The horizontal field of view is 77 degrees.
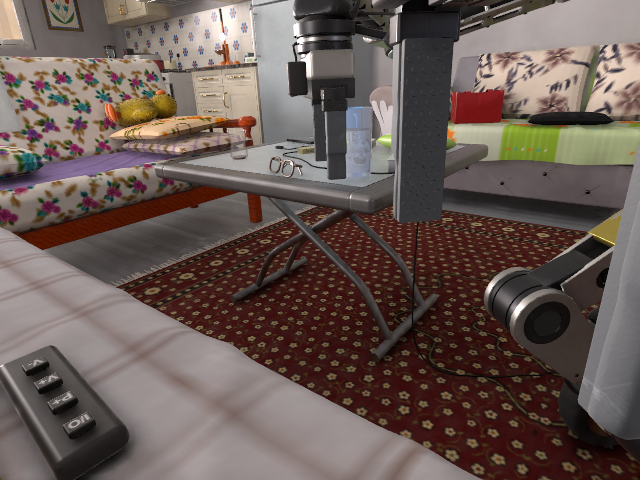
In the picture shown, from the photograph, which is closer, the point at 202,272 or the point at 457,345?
the point at 457,345

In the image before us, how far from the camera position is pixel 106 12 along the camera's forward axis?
196.60 inches

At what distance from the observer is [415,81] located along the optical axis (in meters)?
0.16

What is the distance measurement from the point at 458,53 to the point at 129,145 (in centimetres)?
236.6

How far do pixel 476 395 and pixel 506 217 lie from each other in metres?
1.47

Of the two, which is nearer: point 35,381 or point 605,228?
point 35,381

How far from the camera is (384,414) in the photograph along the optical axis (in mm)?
931

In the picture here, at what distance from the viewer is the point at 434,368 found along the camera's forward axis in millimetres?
1048

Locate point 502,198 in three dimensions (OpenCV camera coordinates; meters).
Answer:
(1.148, -0.261, 2.546)

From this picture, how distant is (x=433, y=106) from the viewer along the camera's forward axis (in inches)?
6.52

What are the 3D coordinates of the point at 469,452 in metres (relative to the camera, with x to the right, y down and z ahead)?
(0.306, 0.435, 0.828)

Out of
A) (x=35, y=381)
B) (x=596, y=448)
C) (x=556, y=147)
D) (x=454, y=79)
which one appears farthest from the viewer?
(x=454, y=79)

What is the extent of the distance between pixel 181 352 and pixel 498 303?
0.47 metres

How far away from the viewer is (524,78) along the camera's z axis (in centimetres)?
238.3

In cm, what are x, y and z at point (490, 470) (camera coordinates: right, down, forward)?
(33.2, 44.9, 78.8)

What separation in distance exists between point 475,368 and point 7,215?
1528 mm

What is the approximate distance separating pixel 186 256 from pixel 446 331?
3.954ft

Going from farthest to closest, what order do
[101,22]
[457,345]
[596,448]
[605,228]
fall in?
[101,22] > [457,345] > [596,448] > [605,228]

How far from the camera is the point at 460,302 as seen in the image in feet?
4.53

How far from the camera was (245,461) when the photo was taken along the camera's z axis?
0.29 m

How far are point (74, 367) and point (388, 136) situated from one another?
3.337 ft

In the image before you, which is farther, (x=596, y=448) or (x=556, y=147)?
(x=556, y=147)

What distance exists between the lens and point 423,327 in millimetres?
1251
